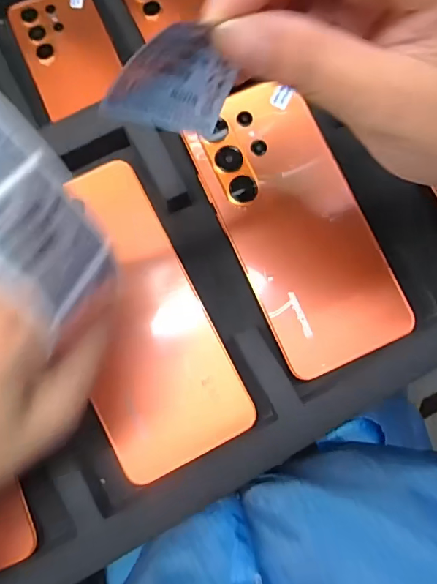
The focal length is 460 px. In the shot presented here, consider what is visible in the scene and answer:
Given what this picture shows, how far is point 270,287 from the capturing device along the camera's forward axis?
26.3 cm

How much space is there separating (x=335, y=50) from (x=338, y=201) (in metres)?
0.15

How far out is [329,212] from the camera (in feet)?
0.88

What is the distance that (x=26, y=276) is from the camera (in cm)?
13.3

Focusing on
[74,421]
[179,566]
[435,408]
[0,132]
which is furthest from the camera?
[435,408]

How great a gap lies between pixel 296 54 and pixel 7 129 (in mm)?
89

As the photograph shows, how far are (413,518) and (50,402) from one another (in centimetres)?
19.6

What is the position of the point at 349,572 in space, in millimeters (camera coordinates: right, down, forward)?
(69, 147, 242)

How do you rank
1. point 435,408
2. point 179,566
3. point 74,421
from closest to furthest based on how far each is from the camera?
point 74,421, point 179,566, point 435,408

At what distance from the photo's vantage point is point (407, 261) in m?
0.27

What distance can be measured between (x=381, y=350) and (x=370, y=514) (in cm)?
9.2

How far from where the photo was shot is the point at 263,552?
0.27m

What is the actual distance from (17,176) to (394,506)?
247 millimetres

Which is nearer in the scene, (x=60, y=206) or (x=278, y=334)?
(x=60, y=206)

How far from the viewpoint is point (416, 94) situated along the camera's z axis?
129mm

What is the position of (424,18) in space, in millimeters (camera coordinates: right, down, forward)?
(55, -73, 122)

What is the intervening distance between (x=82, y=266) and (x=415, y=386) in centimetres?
116.1

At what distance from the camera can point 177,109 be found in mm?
142

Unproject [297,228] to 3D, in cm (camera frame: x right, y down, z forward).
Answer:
(4.6, -3.7, 26.9)

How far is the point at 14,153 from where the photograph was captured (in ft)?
0.46

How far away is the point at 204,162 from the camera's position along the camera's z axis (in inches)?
10.61

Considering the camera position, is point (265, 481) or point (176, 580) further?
point (265, 481)

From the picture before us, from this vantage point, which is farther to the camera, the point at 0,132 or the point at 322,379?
the point at 322,379
